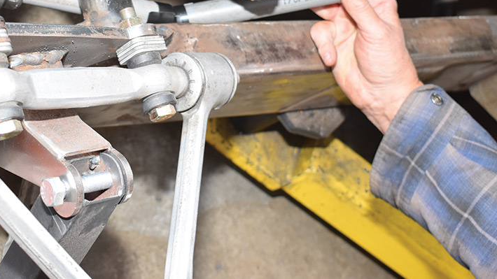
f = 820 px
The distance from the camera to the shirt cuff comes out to 33.1 inches.
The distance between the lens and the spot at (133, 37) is 25.5 inches.
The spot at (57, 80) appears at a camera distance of 22.2 inches.
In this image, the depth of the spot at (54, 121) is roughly 23.8 inches.
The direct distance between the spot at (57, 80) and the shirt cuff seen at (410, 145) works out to 16.4 inches.
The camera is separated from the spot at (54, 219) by 23.1 inches.
